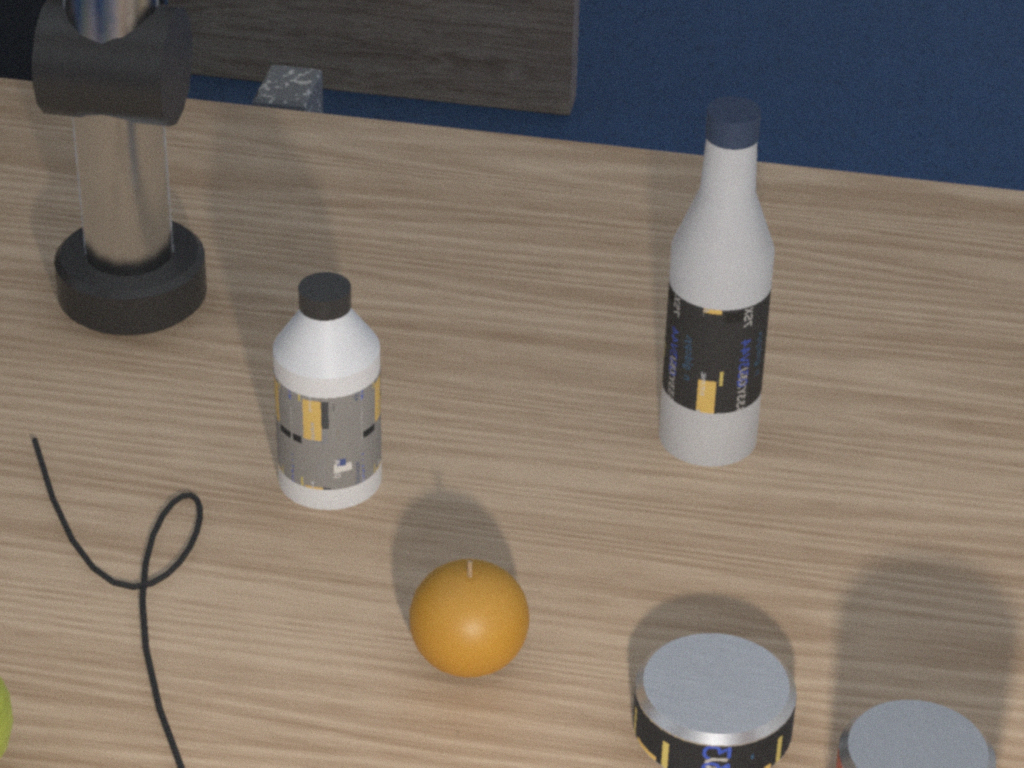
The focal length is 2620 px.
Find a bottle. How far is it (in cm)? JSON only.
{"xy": [718, 300], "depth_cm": 150.5}
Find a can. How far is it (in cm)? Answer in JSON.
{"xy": [714, 704], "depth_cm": 136.2}
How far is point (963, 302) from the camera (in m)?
1.72
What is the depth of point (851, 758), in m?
1.23
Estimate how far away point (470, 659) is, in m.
1.39
